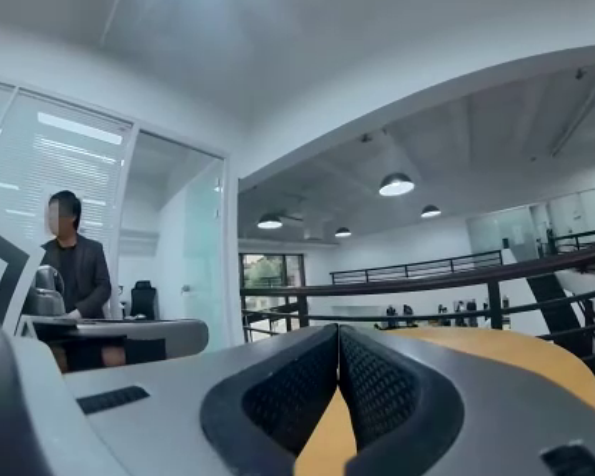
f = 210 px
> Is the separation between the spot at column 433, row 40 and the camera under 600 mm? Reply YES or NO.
NO
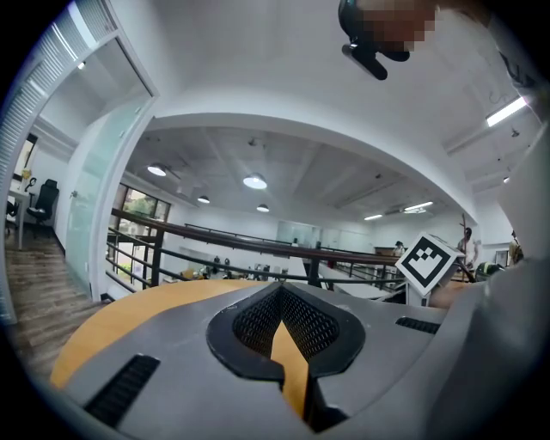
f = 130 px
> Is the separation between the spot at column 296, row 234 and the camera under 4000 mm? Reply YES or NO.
NO
